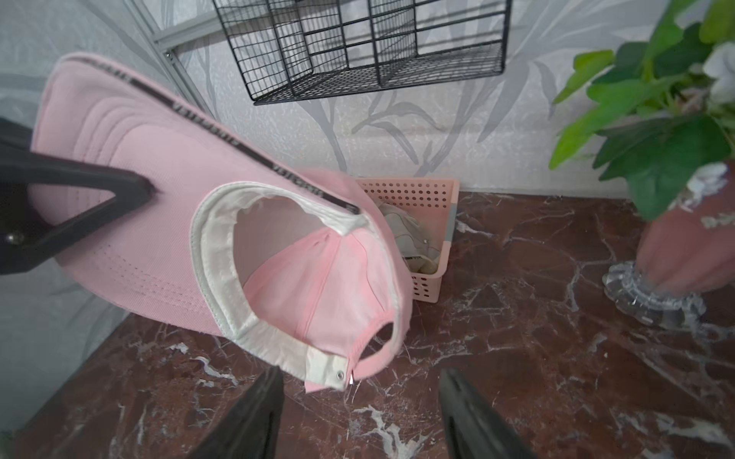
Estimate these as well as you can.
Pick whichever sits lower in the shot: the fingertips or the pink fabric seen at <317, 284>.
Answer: In the shot, the fingertips appear lower than the pink fabric seen at <317, 284>.
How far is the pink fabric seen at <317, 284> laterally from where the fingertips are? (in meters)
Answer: 0.04 meters to the left, roughly.
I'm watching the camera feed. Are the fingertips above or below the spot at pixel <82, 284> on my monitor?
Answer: The fingertips appear below the spot at pixel <82, 284> in the image.
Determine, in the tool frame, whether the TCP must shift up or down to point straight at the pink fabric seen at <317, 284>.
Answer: The gripper should go down.
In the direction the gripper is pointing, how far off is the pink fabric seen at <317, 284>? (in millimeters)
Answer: Estimated 129 millimeters.
